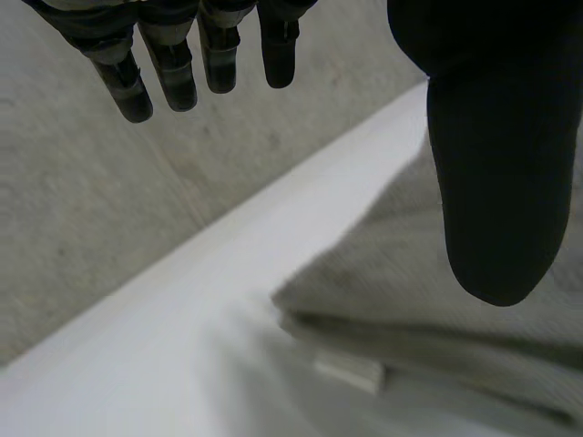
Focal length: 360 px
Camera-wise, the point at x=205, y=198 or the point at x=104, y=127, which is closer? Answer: point at x=104, y=127
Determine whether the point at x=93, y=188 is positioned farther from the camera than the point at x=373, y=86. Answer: no
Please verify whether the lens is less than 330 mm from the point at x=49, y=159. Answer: no
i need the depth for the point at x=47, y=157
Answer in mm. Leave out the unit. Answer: 536
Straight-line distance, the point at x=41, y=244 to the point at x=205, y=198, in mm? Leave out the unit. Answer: 264
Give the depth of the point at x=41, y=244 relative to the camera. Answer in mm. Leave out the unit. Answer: 539
